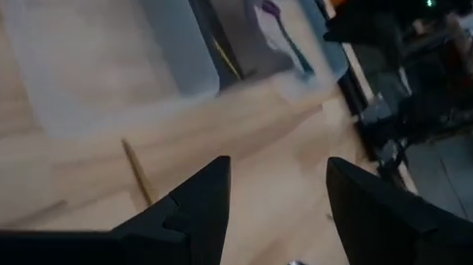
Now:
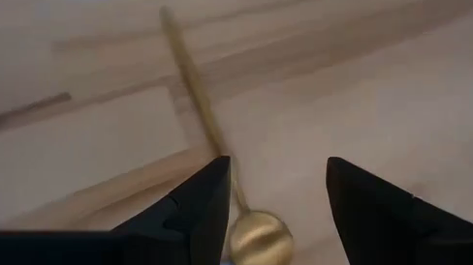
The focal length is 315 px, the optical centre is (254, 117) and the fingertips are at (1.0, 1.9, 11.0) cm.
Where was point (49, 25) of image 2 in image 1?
[52, 154]
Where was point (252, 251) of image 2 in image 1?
out of view
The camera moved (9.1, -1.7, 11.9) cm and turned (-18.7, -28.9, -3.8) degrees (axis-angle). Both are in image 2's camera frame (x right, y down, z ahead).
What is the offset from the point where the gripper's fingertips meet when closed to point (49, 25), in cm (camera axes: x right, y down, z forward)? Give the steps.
Match in image 1: (52, 154)
Lens distortion: small
Without the rotation = (52, 154) rotated by (18.7, 28.9, 3.8) degrees = (234, 44)
Parallax in x = 234 - 49 = 185 px
Pixels from centre = 234 - 254 = -20 px
Depth = (focal length * move right - pixels from centre * move ahead) / parallax = (315 * 9.1 - (-20) * 11.9) / 185 = (2866.5 - (-238)) / 185 = 3104.5 / 185 = 16.8 cm
Right of the camera = (x - centre x) * depth / focal length = (49 - 254) * 16.8 / 315 = -10.9 cm
Down from the camera = (y - centre y) * depth / focal length = (25 - 117) * 16.8 / 315 = -4.9 cm
Offset = (right, down, depth) - fingertips = (-10.9, -4.9, 16.8) - (1.0, 1.9, 11.0) = (-11.9, -6.8, 5.8) cm
Is that point where the fingertips would close? no
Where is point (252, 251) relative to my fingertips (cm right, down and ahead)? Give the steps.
Match in image 1: out of view, so can't triangulate
Estimated depth: about 19.0 cm
Right of the camera = (x - centre x) * depth / focal length = (252 - 254) * 19.0 / 315 = -0.1 cm
Down from the camera = (y - centre y) * depth / focal length = (251 - 117) * 19.0 / 315 = 8.1 cm
Offset = (right, down, depth) - fingertips = (-0.1, 8.1, 19.0) - (1.0, 1.9, 11.0) = (-1.1, 6.2, 8.0) cm
Is that point where the fingertips would close? no
